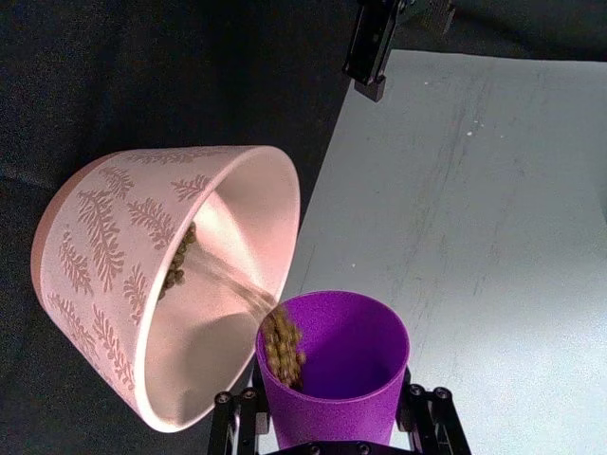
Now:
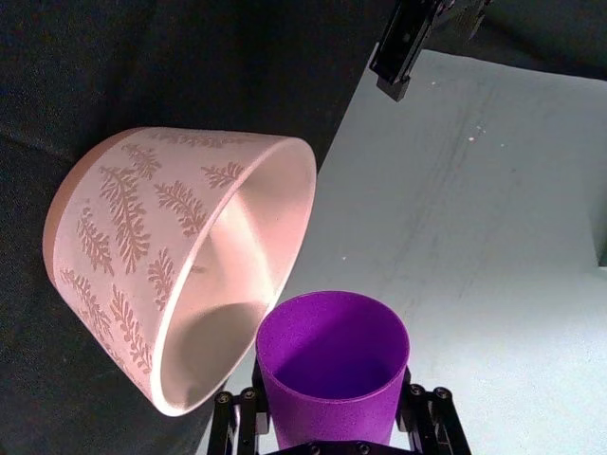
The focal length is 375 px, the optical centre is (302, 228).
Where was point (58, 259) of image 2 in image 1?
[45, 285]
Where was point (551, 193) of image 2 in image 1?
[557, 180]
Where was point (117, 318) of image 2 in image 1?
[100, 337]
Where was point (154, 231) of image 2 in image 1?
[127, 248]
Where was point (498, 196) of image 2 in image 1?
[503, 188]
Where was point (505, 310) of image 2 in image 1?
[523, 303]
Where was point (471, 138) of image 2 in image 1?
[470, 133]
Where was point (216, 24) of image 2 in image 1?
[188, 45]
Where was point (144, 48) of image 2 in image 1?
[115, 75]
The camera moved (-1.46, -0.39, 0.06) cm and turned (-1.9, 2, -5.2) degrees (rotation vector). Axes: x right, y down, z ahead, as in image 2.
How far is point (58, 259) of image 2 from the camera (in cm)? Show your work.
Match in image 1: (45, 285)
Lens distortion: small
With the camera's turn undone = (45, 285) rotated by (1.9, -2, 5.2) degrees = (23, 249)
Parallax in x = 23 − 58 = -35 px
Pixels from centre = 23 − 302 = -279 px
Depth = (focal length × move right − pixels from centre × move ahead) / parallax = (375 × (-1.46) − (-279) × 0.06) / (-35) = (-547.5 − (-16.74)) / (-35) = -530.76 / (-35) = 15.2 cm
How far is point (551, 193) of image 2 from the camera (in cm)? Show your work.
Match in image 1: (557, 180)
Lens distortion: small
With the camera's turn undone = (557, 180) rotated by (1.9, -2, 5.2) degrees = (543, 191)
Parallax in x = 543 − 551 = -8 px, too small to triangulate
Depth ≈ 70.4 cm
